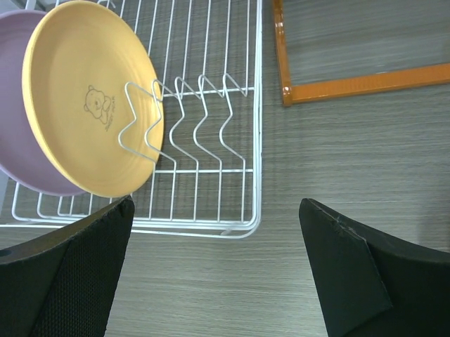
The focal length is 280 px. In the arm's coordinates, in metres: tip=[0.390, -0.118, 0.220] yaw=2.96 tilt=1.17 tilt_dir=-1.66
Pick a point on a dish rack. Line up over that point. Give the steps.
Dish rack: at (202, 192)
Spot straight below the gripper: (255, 229)
Gap right in the picture ≈ -0.068 m
Gap up in the picture ≈ 0.049 m
Picture right, in the arm's axes = (cos(yaw), sin(yaw)) = (cos(2.96), sin(2.96)) = (-0.984, 0.181)
Picture up, in the arm's axes = (-sin(yaw), cos(yaw)) = (-0.181, -0.984)
Move = gap right * picture right + gap up * picture up = -0.068 * (-0.984, 0.181) + 0.049 * (-0.181, -0.984) = (0.058, -0.061) m
Goal = tip + move = (0.390, -0.118) + (0.058, -0.061) = (0.448, -0.179) m
Length of the move = sqrt(0.058^2 + (-0.061)^2) = 0.084 m
Lined up before the move (within 0.02 m)? 0.084 >= 0.02, so no
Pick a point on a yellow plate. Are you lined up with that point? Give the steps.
Yellow plate: at (83, 53)
Spot straight below the gripper: (255, 229)
Gap right in the picture ≈ -0.152 m
Gap up in the picture ≈ 0.166 m
Picture right, in the arm's axes = (cos(yaw), sin(yaw)) = (cos(2.96), sin(2.96)) = (-0.984, 0.181)
Picture up, in the arm's axes = (-sin(yaw), cos(yaw)) = (-0.181, -0.984)
Move = gap right * picture right + gap up * picture up = -0.152 * (-0.984, 0.181) + 0.166 * (-0.181, -0.984) = (0.120, -0.191) m
Goal = tip + move = (0.390, -0.118) + (0.120, -0.191) = (0.510, -0.309) m
Length of the move = sqrt(0.120^2 + (-0.191)^2) = 0.226 m
Lined up (within 0.02 m)? 0.226 >= 0.02, so no
